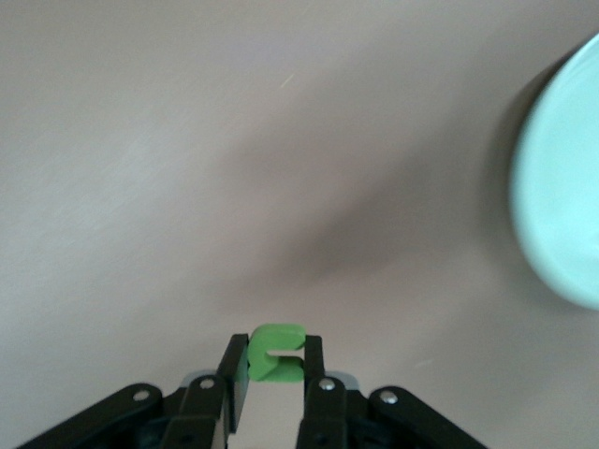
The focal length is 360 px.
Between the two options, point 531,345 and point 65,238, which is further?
point 531,345

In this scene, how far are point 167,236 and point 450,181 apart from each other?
19.2cm

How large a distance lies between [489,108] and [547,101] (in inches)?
1.36

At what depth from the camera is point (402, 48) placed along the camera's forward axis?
0.226 metres

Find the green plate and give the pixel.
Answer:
(561, 187)

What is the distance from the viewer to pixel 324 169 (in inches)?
9.26

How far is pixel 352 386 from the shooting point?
0.253 meters

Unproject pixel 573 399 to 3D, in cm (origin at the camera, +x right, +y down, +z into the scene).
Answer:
(22.6, 14.5, 29.9)

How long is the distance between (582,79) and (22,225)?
368mm

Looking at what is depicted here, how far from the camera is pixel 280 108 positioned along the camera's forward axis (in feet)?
0.736

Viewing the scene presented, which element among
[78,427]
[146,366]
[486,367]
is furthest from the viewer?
[486,367]

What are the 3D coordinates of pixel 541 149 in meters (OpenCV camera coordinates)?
(0.161, -0.052, 0.241)

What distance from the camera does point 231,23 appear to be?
211 millimetres

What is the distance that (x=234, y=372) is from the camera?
0.421 feet

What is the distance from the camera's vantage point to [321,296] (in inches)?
9.97

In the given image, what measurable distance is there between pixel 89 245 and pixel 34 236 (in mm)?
33

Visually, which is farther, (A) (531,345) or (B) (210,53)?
(A) (531,345)

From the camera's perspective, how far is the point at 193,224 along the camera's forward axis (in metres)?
0.233
